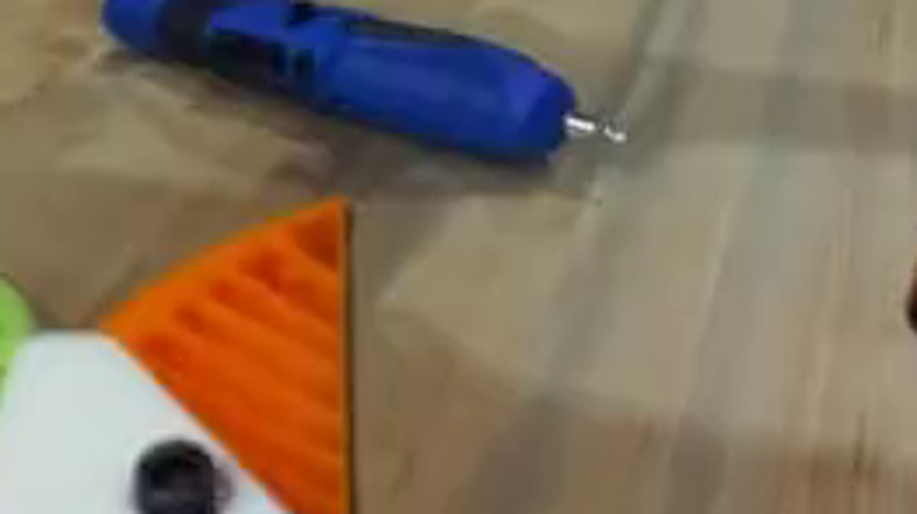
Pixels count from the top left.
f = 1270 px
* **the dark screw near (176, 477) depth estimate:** 5.1 inches.
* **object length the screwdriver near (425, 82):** 8.9 inches.
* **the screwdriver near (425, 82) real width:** 1.6 inches.
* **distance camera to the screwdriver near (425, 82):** 19.6 inches.
